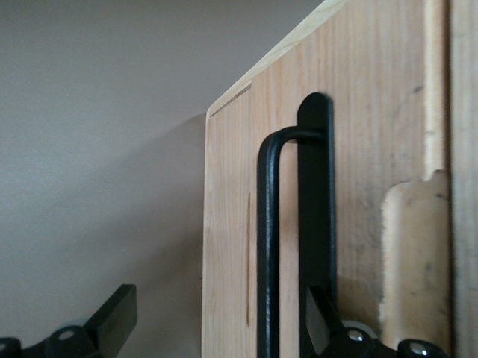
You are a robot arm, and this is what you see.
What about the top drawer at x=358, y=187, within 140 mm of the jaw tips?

yes

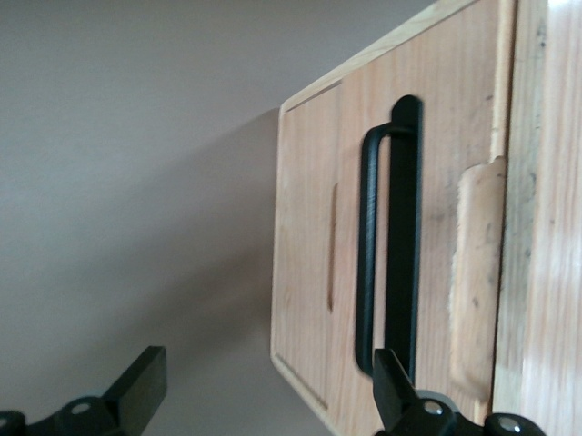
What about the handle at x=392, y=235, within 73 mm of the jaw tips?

no

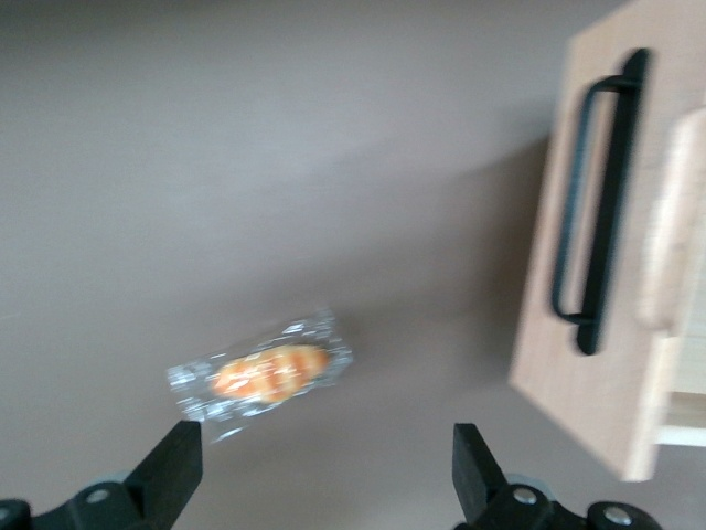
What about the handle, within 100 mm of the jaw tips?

no

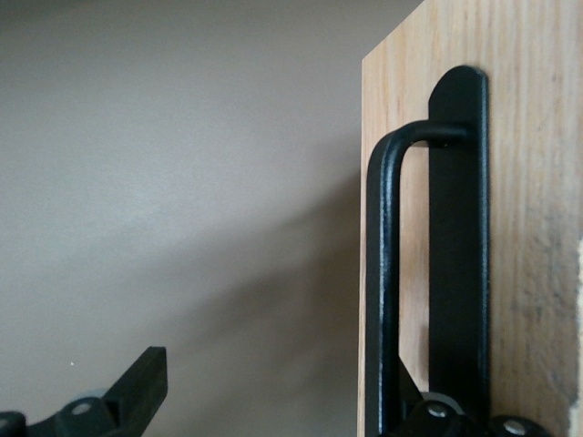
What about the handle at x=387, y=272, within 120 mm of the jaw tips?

yes

